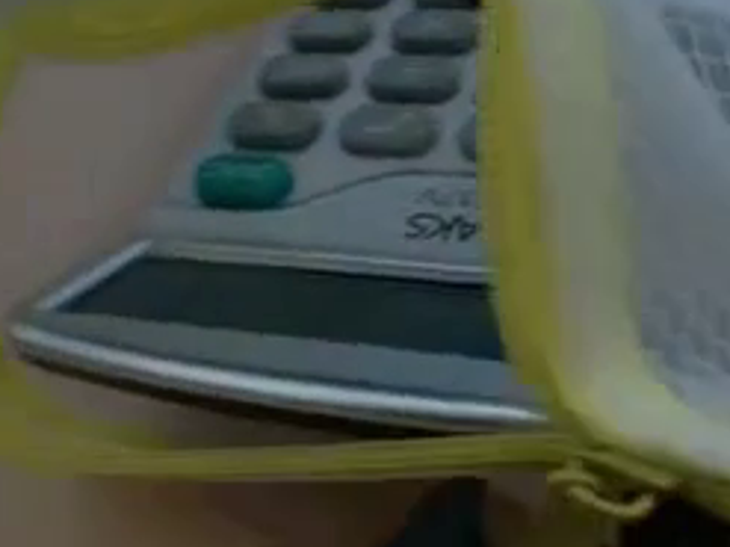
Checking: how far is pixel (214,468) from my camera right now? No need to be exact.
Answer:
16 cm.
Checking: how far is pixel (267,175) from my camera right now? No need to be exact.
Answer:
15 cm.
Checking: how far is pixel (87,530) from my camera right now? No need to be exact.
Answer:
16 cm.
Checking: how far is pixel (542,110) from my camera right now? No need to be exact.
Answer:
9 cm.
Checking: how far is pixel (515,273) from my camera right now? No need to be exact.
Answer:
9 cm.
